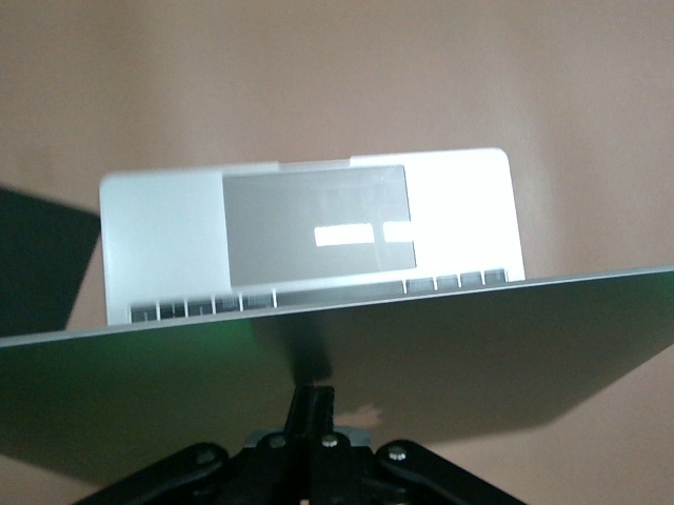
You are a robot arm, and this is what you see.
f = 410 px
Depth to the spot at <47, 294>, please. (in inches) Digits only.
10.9
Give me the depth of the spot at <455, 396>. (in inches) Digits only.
8.2
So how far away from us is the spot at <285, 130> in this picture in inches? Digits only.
12.1
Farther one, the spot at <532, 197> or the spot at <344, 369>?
spot at <532, 197>
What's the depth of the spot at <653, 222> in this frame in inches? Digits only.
13.1
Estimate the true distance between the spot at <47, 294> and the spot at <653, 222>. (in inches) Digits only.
18.3
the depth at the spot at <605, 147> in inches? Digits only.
13.2
